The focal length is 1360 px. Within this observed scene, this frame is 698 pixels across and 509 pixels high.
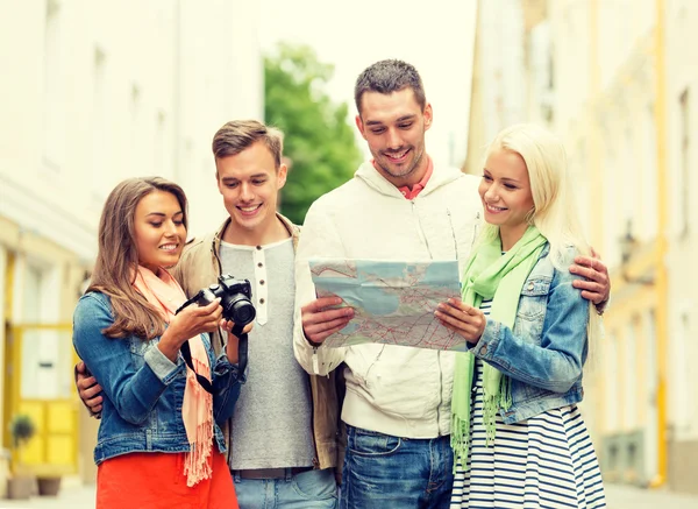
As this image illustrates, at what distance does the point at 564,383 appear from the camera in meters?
4.09

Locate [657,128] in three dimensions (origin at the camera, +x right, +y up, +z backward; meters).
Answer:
(5.01, 2.04, -22.00)

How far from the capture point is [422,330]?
13.1 feet

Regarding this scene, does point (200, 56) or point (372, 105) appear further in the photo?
point (200, 56)

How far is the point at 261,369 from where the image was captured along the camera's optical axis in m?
4.65

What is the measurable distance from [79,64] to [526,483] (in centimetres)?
1541

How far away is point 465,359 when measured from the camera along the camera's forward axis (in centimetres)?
428

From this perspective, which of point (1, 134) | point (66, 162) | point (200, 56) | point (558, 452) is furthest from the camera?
point (200, 56)

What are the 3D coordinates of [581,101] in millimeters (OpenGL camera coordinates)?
(5216, 3425, -30484)

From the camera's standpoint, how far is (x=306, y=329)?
13.4 ft

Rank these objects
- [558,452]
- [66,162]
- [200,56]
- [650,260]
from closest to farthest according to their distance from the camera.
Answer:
[558,452] < [66,162] < [650,260] < [200,56]

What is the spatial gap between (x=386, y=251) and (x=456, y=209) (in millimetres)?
292

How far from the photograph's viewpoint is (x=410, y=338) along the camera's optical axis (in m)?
4.04

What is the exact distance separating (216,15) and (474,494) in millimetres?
31872

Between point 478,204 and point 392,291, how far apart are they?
92 centimetres

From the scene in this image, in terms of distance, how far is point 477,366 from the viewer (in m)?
4.34

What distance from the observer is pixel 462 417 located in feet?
13.9

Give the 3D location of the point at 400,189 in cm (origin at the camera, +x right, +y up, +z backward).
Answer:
(18, 23, -469)

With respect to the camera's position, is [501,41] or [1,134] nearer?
[501,41]

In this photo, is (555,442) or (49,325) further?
(49,325)

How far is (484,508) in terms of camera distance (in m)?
4.19

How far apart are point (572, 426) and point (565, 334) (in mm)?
307

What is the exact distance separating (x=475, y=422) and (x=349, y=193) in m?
0.93
